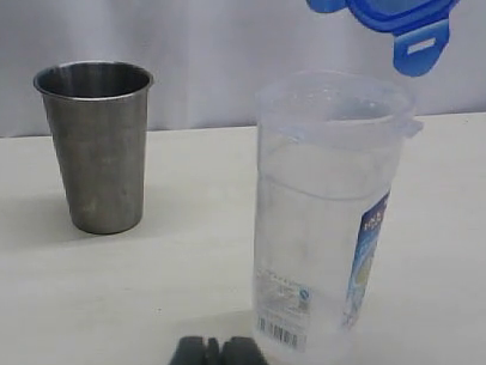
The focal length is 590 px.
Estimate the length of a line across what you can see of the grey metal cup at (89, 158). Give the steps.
Real size ≈ 14.0 cm
Endpoints: (86, 231), (94, 61)
Size in the image = √((94 - 86)² + (231 - 61)²) = 170 px
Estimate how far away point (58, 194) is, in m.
0.55
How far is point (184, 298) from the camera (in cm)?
42.5
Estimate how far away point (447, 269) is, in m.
0.47
